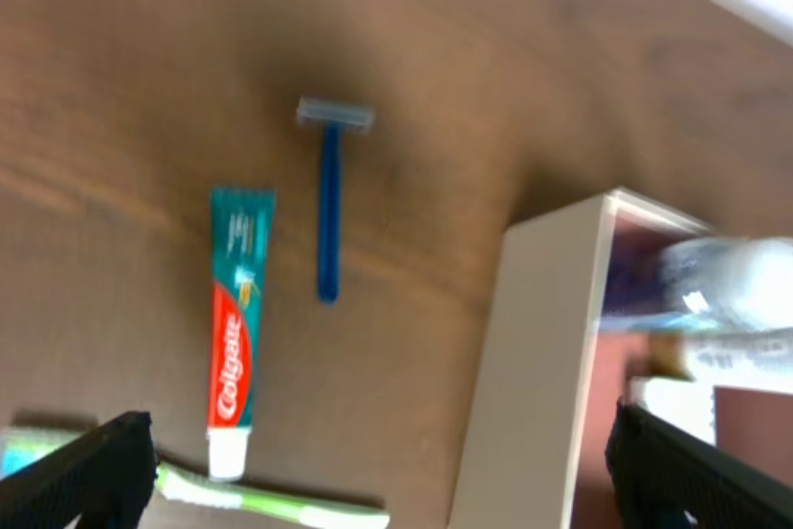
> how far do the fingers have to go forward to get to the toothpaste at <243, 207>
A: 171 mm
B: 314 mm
A: 171 mm
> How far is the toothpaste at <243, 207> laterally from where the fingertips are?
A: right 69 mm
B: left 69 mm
B: left 69 mm
